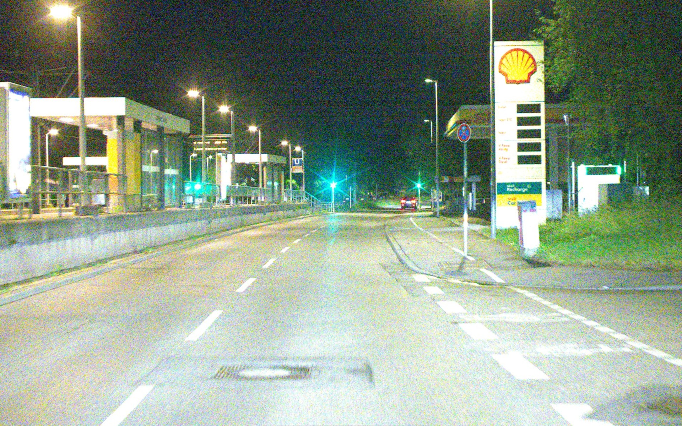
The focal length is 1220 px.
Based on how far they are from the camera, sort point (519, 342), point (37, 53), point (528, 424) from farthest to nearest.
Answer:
1. point (37, 53)
2. point (519, 342)
3. point (528, 424)

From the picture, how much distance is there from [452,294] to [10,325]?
7.15 meters

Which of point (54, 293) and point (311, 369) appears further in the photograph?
point (54, 293)

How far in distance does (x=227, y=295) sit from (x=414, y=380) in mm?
7930

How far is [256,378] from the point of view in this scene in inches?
390

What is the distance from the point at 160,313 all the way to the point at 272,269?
8849 millimetres

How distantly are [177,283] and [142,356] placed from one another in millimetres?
8379

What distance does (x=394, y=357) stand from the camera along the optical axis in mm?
11218

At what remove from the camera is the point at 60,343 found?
1180 centimetres

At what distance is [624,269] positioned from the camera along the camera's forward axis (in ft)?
71.0

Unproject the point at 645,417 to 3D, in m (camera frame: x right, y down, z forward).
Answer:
(2.00, 1.35, 7.93)

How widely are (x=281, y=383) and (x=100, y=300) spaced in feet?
24.6

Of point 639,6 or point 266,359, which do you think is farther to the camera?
point 639,6

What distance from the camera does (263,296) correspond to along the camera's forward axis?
17370mm

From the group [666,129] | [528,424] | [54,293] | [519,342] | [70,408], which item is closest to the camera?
[528,424]

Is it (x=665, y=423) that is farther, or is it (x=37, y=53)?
(x=37, y=53)

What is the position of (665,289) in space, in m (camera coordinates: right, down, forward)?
(5.04, 1.25, 18.81)

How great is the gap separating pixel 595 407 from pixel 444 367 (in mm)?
2329

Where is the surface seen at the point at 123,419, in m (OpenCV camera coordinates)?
(-1.41, 1.37, 7.97)

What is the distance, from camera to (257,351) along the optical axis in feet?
38.1

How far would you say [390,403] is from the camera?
339 inches

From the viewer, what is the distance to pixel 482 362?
10796 millimetres

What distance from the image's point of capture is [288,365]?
1066 centimetres
